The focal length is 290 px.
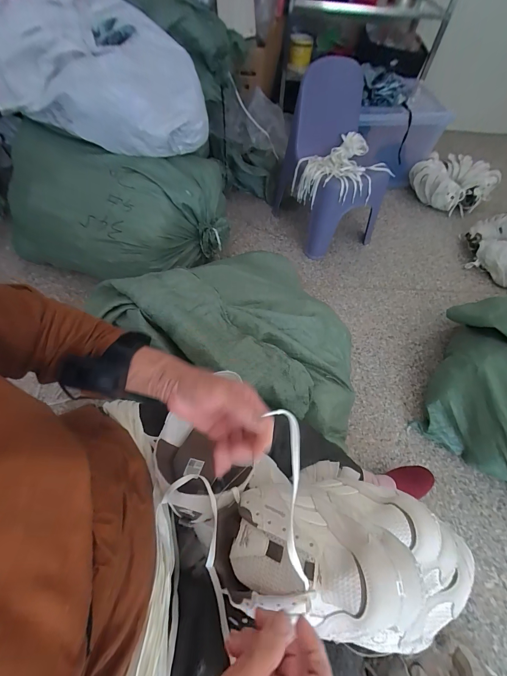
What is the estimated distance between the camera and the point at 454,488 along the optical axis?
82.2 cm

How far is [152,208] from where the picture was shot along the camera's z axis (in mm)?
922

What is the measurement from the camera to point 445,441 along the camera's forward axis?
85.5cm

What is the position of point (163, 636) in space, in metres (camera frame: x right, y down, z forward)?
(-0.103, 0.344, 0.346)

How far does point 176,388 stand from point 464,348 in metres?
0.90

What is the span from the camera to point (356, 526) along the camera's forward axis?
12.68 inches

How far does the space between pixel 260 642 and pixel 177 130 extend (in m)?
1.20

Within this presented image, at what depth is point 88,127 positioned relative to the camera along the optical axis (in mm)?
929

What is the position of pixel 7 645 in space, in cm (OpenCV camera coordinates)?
(-16.6, 20.7, 20.4)

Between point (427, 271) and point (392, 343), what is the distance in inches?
17.00

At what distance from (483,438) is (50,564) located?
3.013 feet

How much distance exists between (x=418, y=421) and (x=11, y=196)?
5.038 feet

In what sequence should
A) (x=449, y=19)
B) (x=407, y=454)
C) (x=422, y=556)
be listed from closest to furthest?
(x=422, y=556) < (x=407, y=454) < (x=449, y=19)

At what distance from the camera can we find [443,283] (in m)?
1.22

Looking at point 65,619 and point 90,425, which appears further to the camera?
point 90,425

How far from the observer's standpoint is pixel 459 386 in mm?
812

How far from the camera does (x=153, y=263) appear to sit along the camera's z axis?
3.188 ft

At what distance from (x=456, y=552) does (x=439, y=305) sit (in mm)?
1023

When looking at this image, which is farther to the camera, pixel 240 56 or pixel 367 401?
pixel 240 56

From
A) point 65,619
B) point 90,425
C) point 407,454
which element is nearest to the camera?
point 65,619

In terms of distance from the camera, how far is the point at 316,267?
1.23 m

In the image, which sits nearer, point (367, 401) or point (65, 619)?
point (65, 619)

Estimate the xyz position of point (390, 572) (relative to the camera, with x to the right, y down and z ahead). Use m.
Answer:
(0.130, 0.222, 0.279)
